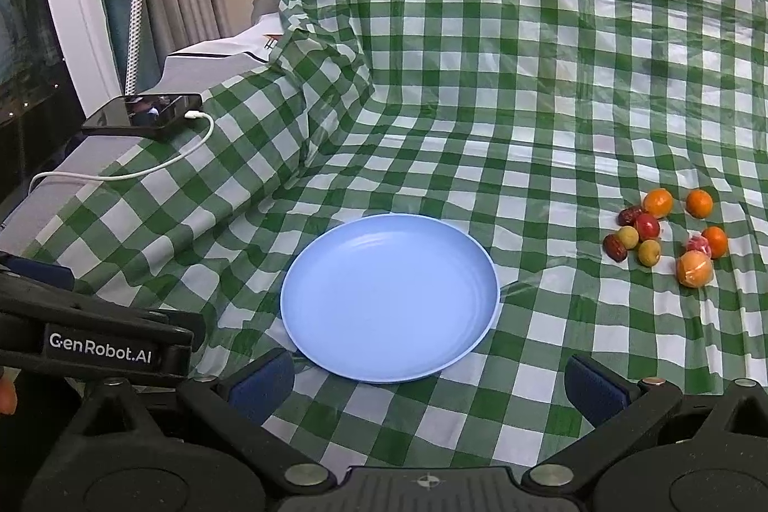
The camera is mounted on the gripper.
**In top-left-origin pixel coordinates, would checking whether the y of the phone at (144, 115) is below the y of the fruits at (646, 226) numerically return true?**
Yes

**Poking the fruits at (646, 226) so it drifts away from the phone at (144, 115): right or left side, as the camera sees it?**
Left

